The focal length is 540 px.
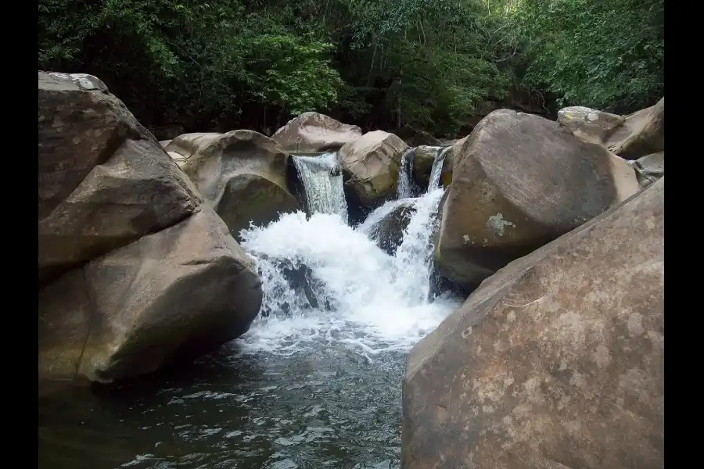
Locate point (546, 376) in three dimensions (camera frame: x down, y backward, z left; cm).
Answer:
(49, -186, -67)

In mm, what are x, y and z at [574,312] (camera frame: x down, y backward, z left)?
(277, -1936, -792)

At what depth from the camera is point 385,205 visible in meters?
8.89

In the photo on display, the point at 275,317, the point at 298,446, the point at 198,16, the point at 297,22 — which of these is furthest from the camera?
the point at 297,22

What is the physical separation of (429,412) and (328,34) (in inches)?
563

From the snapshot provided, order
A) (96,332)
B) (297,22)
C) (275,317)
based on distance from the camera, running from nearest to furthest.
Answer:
1. (96,332)
2. (275,317)
3. (297,22)

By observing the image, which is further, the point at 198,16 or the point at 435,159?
the point at 198,16

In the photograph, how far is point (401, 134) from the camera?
16.7 meters

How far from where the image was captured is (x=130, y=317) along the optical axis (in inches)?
157

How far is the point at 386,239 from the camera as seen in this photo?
7.73m

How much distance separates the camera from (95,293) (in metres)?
4.20

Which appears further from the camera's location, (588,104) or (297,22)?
(297,22)

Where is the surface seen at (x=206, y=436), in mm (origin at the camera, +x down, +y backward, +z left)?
(1311, -3525, 946)

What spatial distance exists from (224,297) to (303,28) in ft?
37.9

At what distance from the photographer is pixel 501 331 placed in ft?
6.72

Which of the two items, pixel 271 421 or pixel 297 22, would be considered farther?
pixel 297 22

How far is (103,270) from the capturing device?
14.0 ft

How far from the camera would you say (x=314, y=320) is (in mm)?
6242

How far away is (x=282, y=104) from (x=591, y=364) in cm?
1255

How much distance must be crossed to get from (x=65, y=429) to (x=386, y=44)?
1395 centimetres

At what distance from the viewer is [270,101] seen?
13547 mm

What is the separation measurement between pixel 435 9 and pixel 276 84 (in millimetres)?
4863

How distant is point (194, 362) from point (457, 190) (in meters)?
2.66
